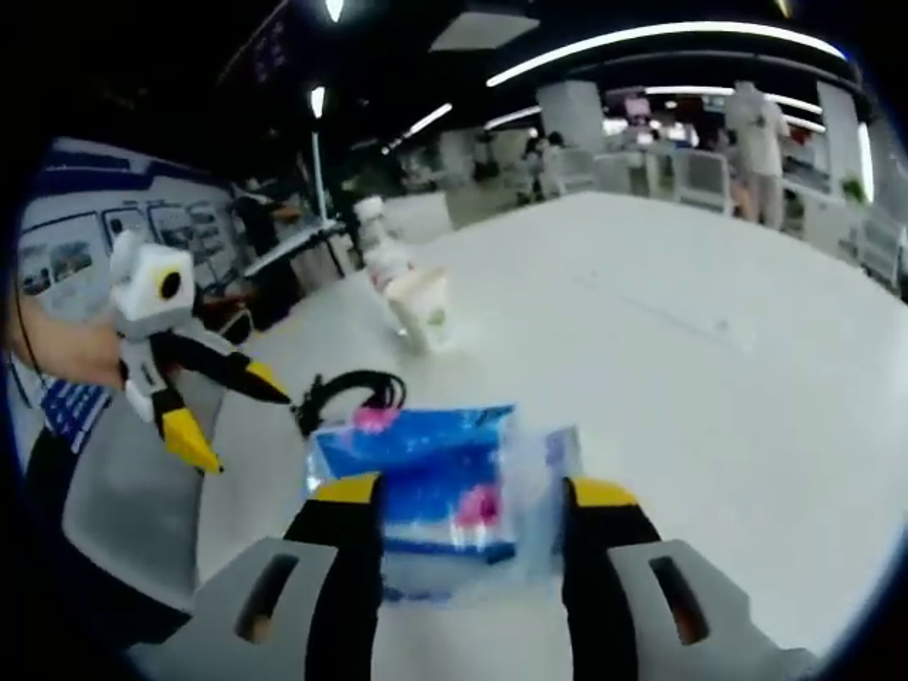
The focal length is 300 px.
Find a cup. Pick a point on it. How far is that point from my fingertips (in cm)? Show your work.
Where the fingertips would meet: pixel (493, 468), depth ≈ 12.8 cm
Cup: pixel (417, 294), depth ≈ 28.4 cm
Ahead = object depth − fingertip depth = 28.4 − 12.8 = 15.6 cm
Right of the fingertips ≈ -6.0 cm
Down from the fingertips ≈ -10.5 cm
Straight-line distance = √(ahead² + right² + down²) = √(15.6² + (-6.0)² + (-10.5)²) = 19.7 cm
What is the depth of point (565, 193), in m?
2.736
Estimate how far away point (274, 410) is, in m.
0.320
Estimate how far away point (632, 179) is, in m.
2.769
